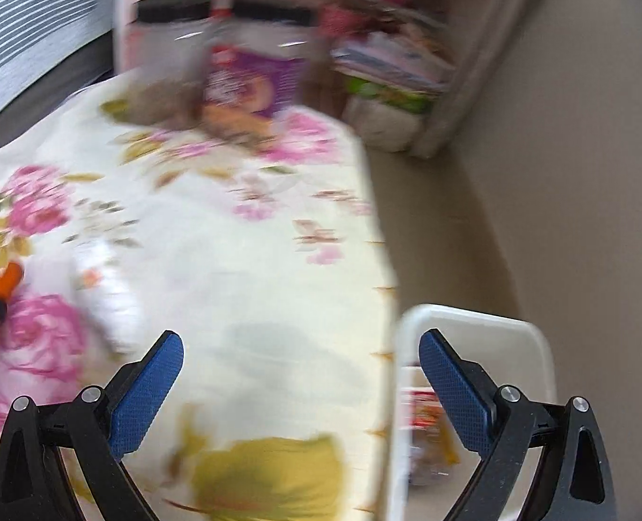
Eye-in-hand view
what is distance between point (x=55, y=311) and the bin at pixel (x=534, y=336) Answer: ~476mm
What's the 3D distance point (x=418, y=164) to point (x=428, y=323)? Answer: ~769mm
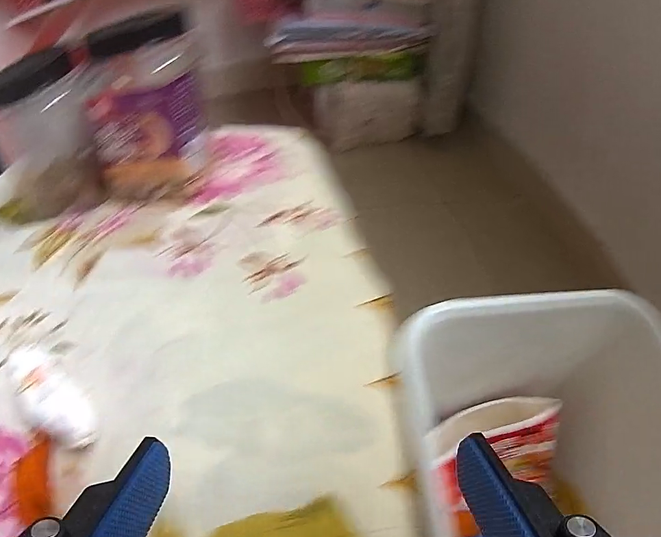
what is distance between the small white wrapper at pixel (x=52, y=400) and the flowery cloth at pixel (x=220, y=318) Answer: ~120mm
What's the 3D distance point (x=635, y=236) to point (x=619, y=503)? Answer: ~406mm
